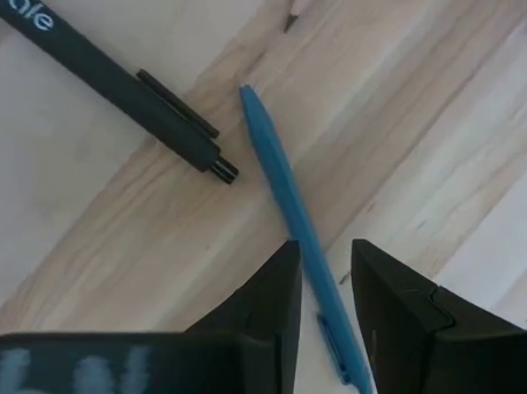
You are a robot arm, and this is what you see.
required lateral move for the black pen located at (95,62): left
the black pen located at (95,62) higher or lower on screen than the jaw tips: higher
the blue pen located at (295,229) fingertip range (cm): 2.8
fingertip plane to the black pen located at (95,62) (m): 0.011
